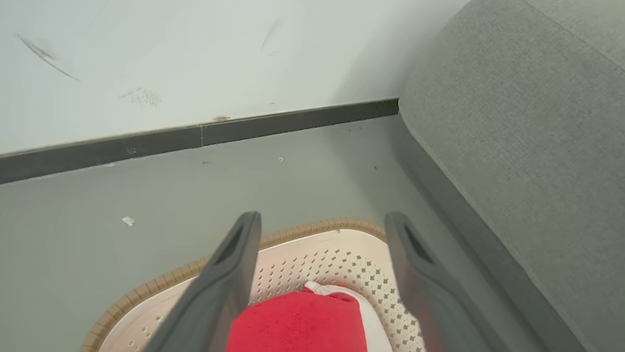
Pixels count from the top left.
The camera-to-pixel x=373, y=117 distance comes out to 0.67 metres.
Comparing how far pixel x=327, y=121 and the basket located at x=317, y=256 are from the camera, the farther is pixel x=327, y=121.
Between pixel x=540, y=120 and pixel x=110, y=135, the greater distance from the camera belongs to pixel x=110, y=135.
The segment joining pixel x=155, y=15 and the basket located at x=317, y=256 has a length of 0.32 metres.
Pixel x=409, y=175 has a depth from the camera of 0.58 metres.
